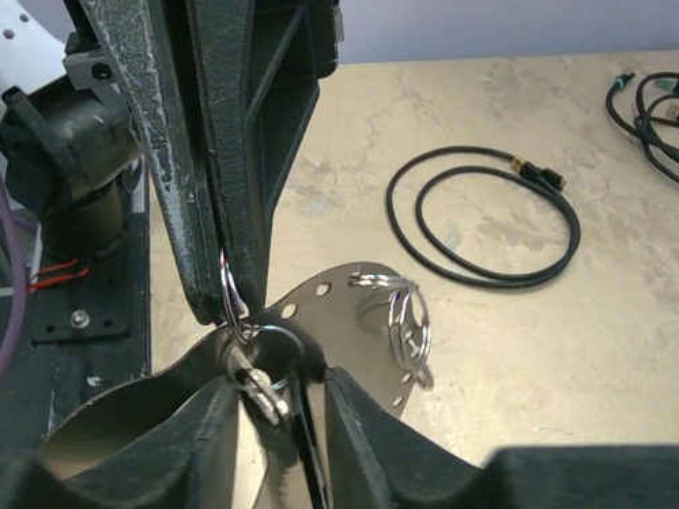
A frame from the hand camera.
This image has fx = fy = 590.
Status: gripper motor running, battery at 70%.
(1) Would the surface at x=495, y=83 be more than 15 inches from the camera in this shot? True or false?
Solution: True
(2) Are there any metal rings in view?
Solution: Yes, there are several shiny metal rings.
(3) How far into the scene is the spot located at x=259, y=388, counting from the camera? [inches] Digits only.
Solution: 4.9
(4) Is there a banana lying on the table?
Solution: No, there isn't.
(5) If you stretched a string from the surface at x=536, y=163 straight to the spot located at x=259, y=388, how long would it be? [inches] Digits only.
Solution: 21.2
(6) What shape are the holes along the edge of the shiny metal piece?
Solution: Round.
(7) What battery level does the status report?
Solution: The battery is at 70%.
